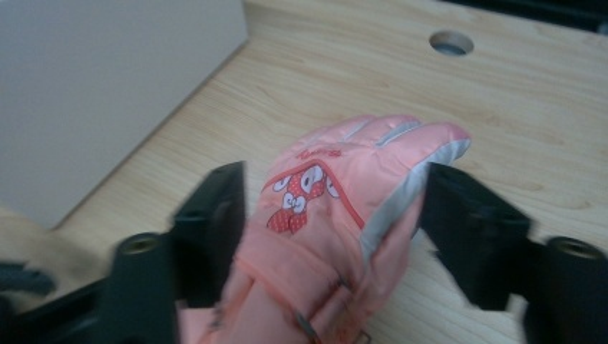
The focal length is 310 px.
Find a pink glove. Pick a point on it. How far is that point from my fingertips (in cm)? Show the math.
Where the fingertips would meet: at (328, 189), depth ≈ 11.2 cm
Pink glove: at (321, 254), depth ≈ 13.2 cm
Forward = object depth − fingertip depth = 13.2 − 11.2 = 2.0 cm
Right of the fingertips ≈ -0.1 cm
Down from the fingertips ≈ 2.8 cm
Distance = √(forward² + right² + down²) = √(2.0² + (-0.1)² + 2.8²) = 3.4 cm
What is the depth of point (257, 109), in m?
0.311
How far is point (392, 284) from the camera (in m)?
0.152
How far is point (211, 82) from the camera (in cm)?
33.5
